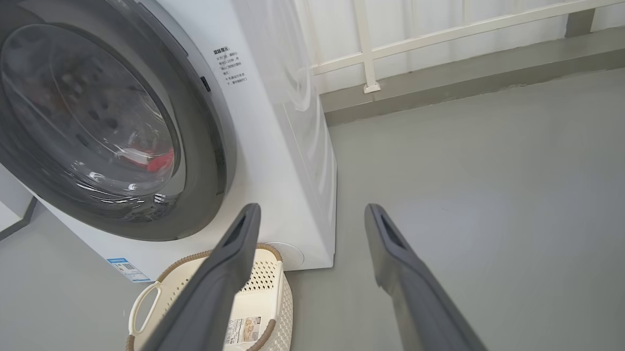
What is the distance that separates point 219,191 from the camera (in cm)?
40.0

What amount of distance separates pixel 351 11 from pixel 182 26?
919 mm

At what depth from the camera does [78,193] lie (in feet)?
1.54

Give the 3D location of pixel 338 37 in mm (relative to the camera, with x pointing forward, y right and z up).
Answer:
(1092, 111, 584)

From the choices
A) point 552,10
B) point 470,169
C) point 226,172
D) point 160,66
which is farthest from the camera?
point 552,10

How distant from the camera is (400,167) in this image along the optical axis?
0.80 metres

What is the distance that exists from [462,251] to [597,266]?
8.05 inches

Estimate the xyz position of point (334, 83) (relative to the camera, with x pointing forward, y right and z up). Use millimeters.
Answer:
(1235, 104, 434)

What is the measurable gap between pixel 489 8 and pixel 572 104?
20.13 inches

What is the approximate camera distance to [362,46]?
106.2 cm

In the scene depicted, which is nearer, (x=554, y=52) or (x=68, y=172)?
(x=68, y=172)

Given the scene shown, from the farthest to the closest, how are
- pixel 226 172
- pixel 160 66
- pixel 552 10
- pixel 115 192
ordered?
pixel 552 10 > pixel 115 192 > pixel 226 172 > pixel 160 66

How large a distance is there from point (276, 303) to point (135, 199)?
0.32 meters

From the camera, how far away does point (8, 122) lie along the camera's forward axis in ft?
1.32

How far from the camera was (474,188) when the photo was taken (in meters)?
0.65

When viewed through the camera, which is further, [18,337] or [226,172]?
[18,337]

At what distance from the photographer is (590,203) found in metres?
0.53

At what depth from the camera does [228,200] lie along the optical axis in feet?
1.56

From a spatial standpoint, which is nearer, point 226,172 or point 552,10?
point 226,172

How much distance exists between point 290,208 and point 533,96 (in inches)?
37.07

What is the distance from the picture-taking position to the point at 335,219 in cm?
67.7

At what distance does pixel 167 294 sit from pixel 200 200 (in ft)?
0.87

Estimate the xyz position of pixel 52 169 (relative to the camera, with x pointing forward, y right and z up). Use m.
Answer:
(0.456, -0.483, 0.011)
